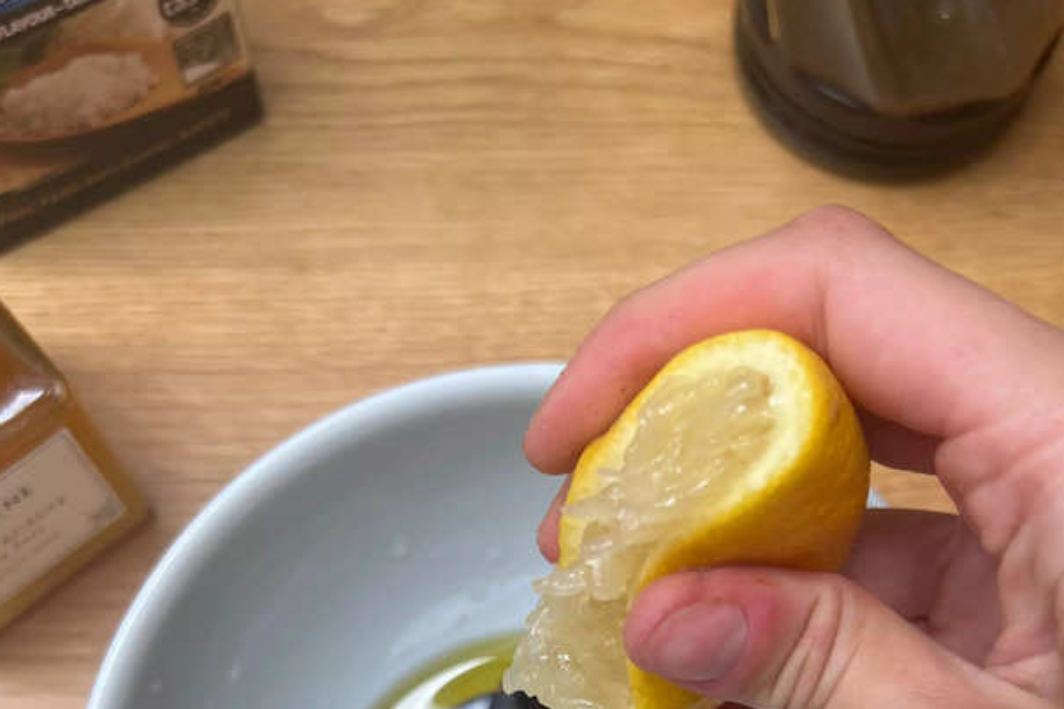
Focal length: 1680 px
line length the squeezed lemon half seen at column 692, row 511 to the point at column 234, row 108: 17.6 centimetres
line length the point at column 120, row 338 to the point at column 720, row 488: 16.3 centimetres
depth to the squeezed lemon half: 26.0 centimetres
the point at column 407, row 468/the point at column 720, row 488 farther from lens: the point at column 407, row 468
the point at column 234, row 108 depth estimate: 38.4 centimetres
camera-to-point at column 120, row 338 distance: 36.6 centimetres
